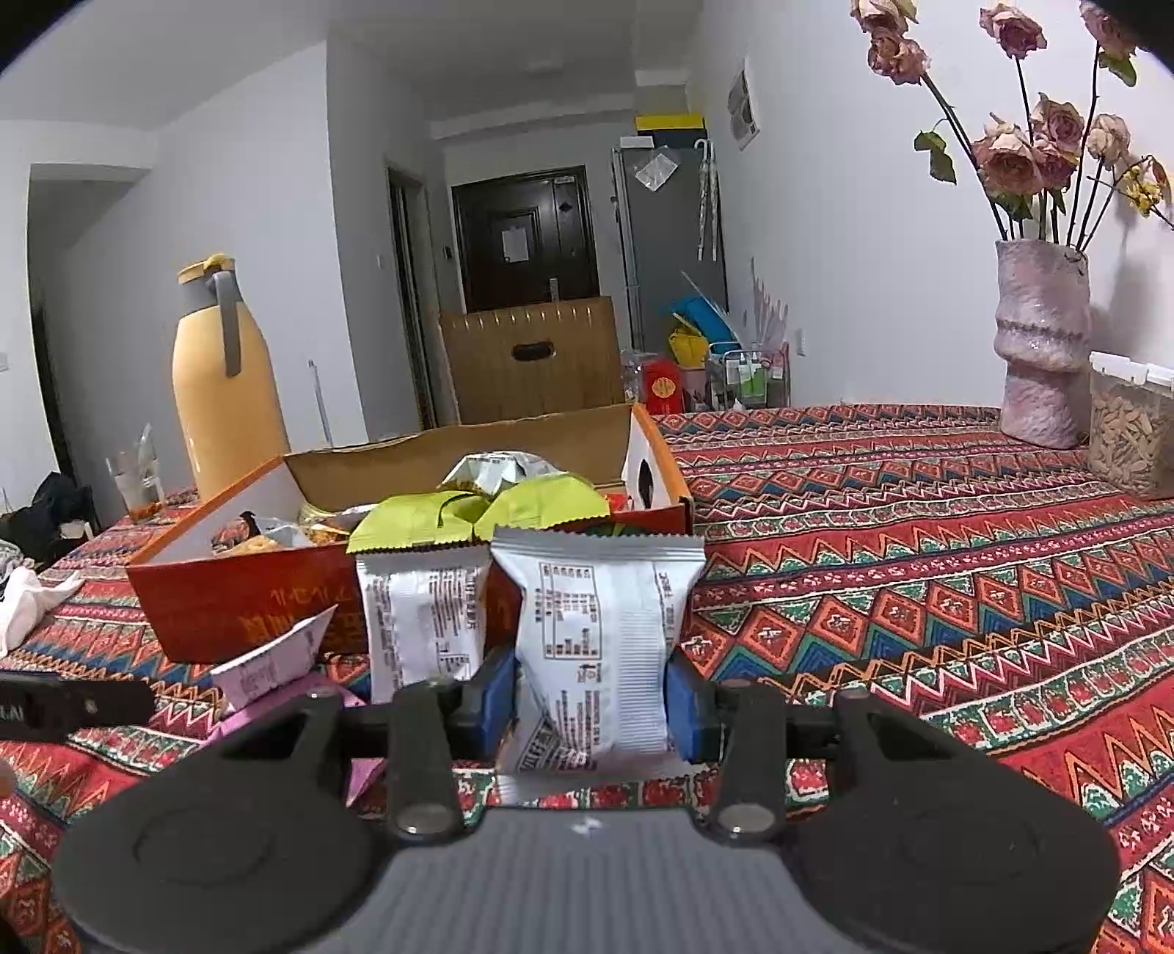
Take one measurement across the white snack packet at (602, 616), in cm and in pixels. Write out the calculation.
Physical size ~ 5.5 cm
Opposite edges: (598, 537), (611, 760)
Apparent size = sqrt((611 - 598)**2 + (760 - 537)**2) = 223 px
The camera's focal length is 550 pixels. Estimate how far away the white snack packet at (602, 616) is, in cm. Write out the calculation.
Distance from the camera = focal length * physical size / apparent size = 550 * 5.5 / 223 = 13.6 cm
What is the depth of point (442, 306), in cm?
394.7
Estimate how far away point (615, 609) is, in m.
0.13
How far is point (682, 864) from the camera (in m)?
0.05
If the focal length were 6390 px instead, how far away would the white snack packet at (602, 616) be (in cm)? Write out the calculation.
Distance from the camera = focal length * physical size / apparent size = 6390 * 5.5 / 223 = 157.6 cm
